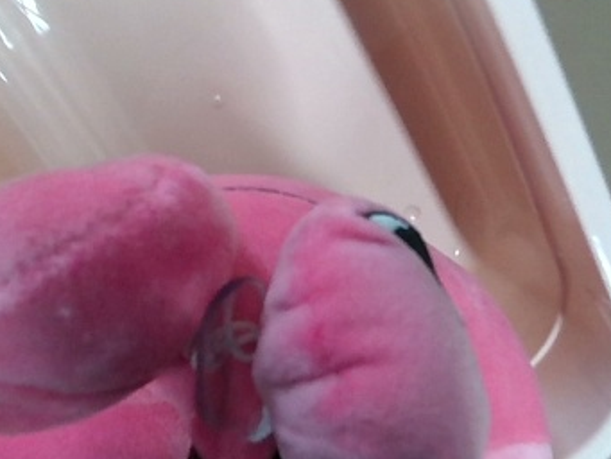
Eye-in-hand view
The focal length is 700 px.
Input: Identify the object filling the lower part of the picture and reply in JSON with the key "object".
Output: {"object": "pink plush toy"}
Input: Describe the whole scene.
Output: A pink plush toy with a stitched seam is seen up close, resting in or against a pale, glossy container that looks like a tub or bin. The container's smooth walls have a pinkish tint and a white rim along the right side. The image is somewhat blurry.
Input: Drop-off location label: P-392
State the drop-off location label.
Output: P-392
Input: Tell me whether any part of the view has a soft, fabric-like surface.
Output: Yes, there is a soft, fabric-like surface in view.
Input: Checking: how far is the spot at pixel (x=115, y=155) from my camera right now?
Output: 34.1 centimeters
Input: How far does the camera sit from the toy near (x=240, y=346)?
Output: 12.0 centimeters
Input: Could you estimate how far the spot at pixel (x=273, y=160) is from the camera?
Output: 34.7 centimeters
